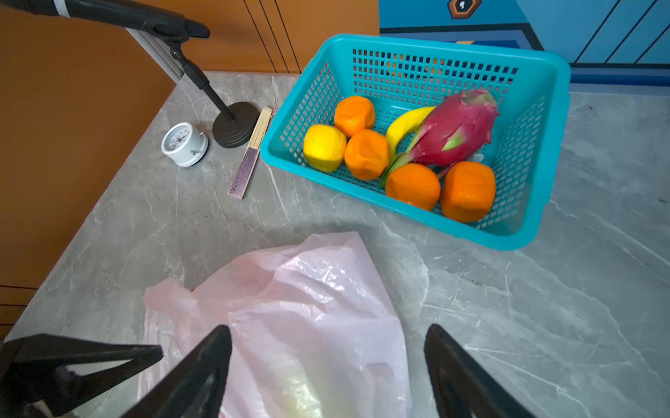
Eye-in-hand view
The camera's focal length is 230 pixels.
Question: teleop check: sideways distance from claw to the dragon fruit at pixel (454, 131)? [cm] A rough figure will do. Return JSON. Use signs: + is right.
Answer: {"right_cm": 17}

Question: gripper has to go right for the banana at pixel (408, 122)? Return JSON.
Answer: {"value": true}

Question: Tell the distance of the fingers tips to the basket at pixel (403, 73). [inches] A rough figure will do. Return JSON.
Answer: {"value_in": 17}

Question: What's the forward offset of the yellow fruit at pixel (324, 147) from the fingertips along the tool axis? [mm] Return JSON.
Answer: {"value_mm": 308}

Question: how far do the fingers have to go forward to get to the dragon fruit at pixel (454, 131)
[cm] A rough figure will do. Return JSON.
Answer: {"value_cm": 25}

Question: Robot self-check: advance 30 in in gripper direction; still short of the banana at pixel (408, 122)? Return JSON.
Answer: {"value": false}

